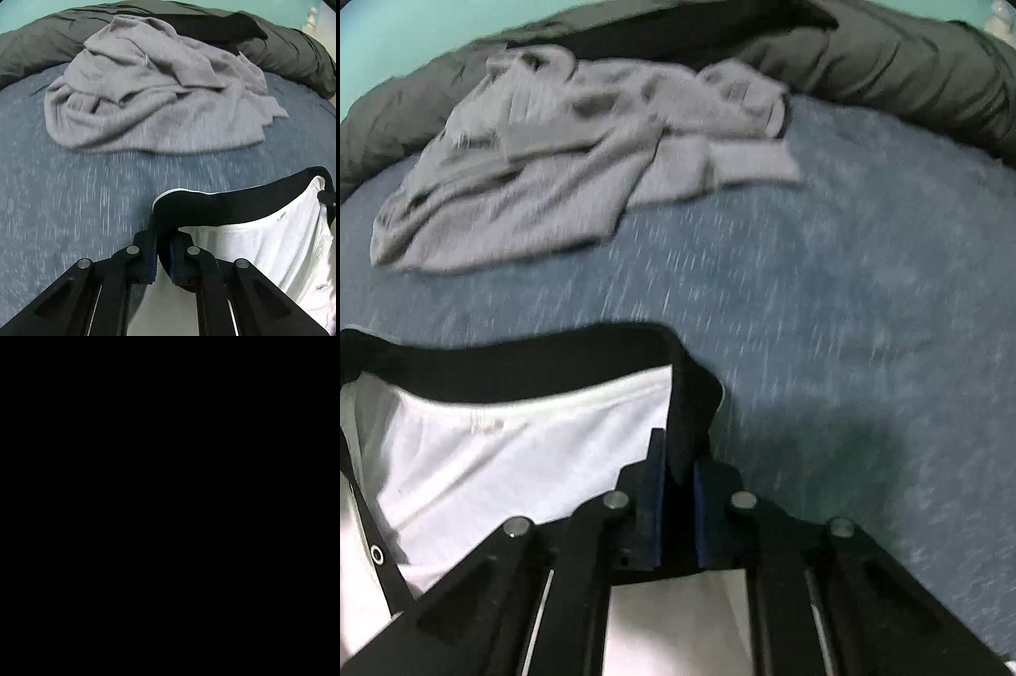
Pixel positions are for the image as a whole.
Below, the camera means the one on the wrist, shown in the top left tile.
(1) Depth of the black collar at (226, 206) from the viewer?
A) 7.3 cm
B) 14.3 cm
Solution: B) 14.3 cm
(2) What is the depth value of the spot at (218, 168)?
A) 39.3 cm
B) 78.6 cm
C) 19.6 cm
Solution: C) 19.6 cm
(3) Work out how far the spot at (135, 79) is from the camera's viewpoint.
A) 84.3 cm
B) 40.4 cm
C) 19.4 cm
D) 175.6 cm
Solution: C) 19.4 cm
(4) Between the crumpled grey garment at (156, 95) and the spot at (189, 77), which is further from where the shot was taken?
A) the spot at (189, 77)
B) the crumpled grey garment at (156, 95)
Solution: A) the spot at (189, 77)
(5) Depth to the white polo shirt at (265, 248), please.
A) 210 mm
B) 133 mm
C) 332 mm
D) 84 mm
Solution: B) 133 mm
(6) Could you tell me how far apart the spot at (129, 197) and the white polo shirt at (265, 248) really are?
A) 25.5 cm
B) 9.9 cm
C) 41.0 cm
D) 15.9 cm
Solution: D) 15.9 cm
